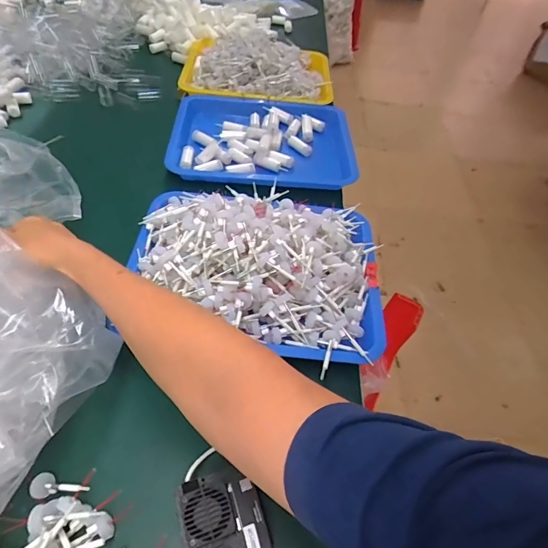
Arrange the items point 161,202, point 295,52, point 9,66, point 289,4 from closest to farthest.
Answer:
point 161,202 → point 9,66 → point 295,52 → point 289,4

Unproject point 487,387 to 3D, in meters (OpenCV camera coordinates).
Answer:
(0.736, 0.391, 1.324)

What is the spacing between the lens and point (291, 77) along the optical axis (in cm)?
84.1

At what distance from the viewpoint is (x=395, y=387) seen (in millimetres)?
1345

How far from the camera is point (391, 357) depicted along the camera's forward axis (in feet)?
2.94

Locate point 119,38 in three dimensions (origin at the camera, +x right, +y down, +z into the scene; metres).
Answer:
(-0.395, -0.601, 0.983)

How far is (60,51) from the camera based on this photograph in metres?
0.83

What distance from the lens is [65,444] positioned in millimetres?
377

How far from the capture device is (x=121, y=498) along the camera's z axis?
1.286ft

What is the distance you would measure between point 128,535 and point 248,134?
646 millimetres

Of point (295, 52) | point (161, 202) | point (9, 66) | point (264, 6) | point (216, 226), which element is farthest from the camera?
point (264, 6)

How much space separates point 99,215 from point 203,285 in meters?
0.42

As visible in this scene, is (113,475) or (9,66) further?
(9,66)

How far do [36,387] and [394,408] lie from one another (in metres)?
1.27

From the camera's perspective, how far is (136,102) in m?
0.78

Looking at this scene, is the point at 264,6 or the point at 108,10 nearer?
the point at 108,10

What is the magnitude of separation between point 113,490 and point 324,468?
0.939 ft

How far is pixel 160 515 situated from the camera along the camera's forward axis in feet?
1.31

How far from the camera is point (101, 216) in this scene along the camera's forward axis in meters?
0.76

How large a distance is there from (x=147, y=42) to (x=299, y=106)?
1.545 feet

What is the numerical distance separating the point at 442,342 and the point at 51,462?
1251mm

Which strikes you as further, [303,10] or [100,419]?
[303,10]

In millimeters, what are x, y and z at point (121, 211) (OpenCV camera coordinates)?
(-301, -124, 758)
